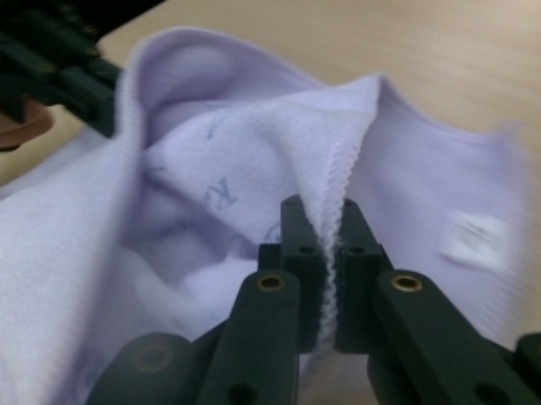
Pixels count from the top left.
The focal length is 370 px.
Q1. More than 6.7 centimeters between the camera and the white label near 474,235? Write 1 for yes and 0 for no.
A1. 1

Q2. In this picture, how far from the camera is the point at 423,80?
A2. about 24.3 centimeters

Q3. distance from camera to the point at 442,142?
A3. about 19.9 centimeters

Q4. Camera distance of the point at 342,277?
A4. about 7.9 centimeters

